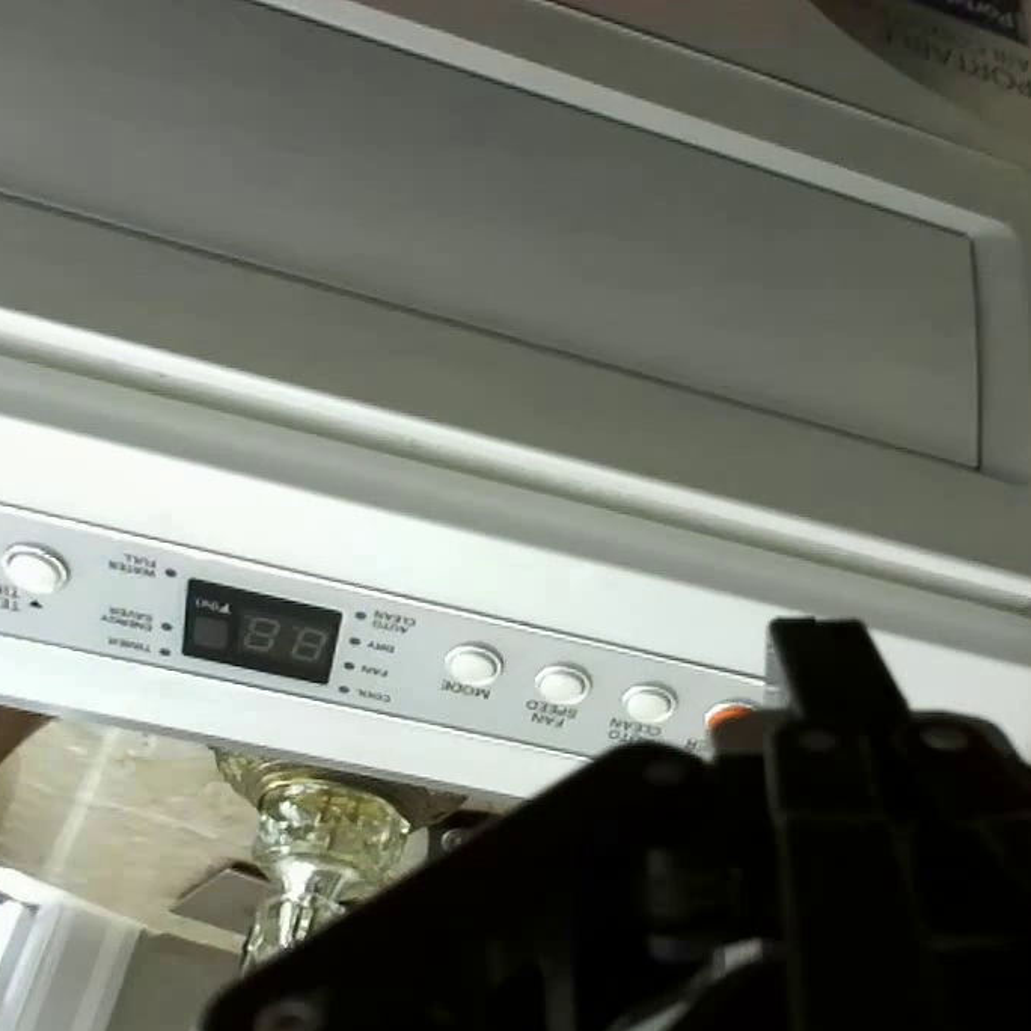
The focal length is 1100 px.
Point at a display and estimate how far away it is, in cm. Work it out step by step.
Position in the image: (252, 630)
Endpoints: (185, 616), (333, 649)
Span in the image = √((333 − 185)² + (649 − 616)²) = 152 px
True span ≈ 4.0 cm
Distance = focal length × true span / span in the image = 1100 × 4.0 / 152 = 28.9 cm
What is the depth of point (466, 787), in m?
0.343
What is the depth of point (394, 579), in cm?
28.8
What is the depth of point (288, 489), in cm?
26.9
